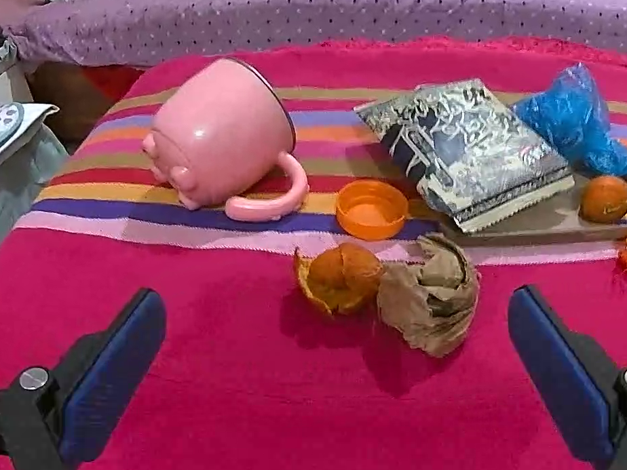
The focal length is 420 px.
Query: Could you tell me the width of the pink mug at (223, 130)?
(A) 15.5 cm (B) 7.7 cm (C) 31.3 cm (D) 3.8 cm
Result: (B) 7.7 cm
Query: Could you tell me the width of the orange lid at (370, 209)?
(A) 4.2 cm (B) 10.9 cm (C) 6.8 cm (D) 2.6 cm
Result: (A) 4.2 cm
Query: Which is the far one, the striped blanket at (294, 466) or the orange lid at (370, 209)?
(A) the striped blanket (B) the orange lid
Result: (B) the orange lid
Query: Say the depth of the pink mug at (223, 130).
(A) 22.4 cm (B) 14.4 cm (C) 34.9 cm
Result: (A) 22.4 cm
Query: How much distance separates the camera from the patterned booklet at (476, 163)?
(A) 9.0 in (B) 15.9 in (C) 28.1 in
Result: (A) 9.0 in
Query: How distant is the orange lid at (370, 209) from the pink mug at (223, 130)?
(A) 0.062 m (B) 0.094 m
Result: (B) 0.094 m
